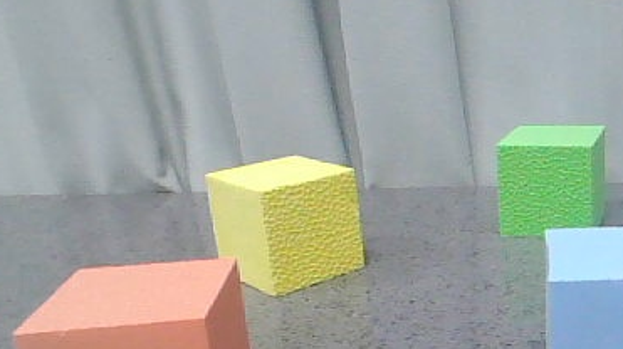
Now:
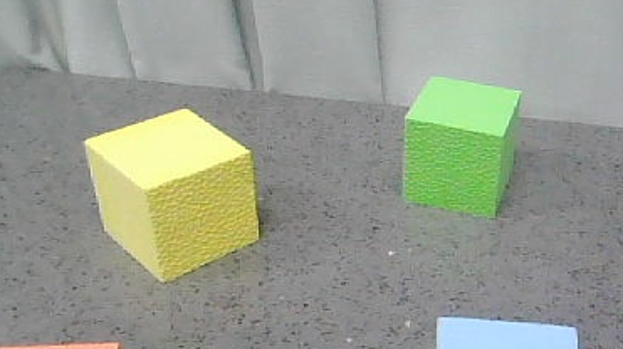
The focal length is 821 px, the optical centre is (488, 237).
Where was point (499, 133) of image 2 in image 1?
[587, 145]
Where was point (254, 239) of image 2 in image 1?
[360, 264]
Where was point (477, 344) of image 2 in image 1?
[588, 239]
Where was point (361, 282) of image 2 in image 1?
[466, 285]
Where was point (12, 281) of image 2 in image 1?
hidden
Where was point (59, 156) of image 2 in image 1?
[181, 235]
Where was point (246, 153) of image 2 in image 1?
[350, 170]
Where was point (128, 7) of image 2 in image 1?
[244, 120]
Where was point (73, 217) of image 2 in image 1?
hidden
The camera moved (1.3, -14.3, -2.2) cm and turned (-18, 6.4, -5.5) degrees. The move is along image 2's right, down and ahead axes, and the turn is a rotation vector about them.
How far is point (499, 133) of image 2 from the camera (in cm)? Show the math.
In image 1: (587, 145)
Lens distortion: small
With the camera's turn undone = (587, 145) rotated by (18, -6.4, 5.5) degrees = (521, -127)
Disparity in y = -127 - 133 = -260 px
Pixels from centre = -127 - 237 = -364 px
Depth = (focal length · move down - pixels from centre · move ahead) / disparity = (821 · (-14.3) - (-364) · (-2.2)) / (-260) = (-11740.3 - 800.8) / (-260) = -12541.1 / (-260) = 48.2 cm
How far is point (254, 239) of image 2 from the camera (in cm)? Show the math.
In image 1: (360, 264)
Lens distortion: small
With the camera's turn undone = (360, 264) rotated by (18, -6.4, 5.5) degrees = (266, -21)
Disparity in y = -21 - 239 = -260 px
Pixels from centre = -21 - 237 = -258 px
Depth = (focal length · move down - pixels from centre · move ahead) / disparity = (821 · (-14.3) - (-258) · (-2.2)) / (-260) = (-11740.3 - 567.6) / (-260) = -12307.9 / (-260) = 47.3 cm
